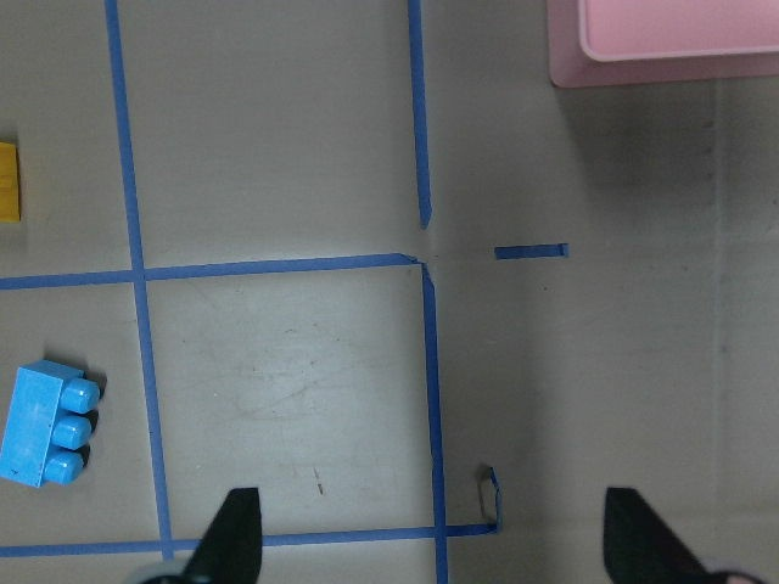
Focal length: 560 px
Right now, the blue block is 16.4 inches from the gripper tips.
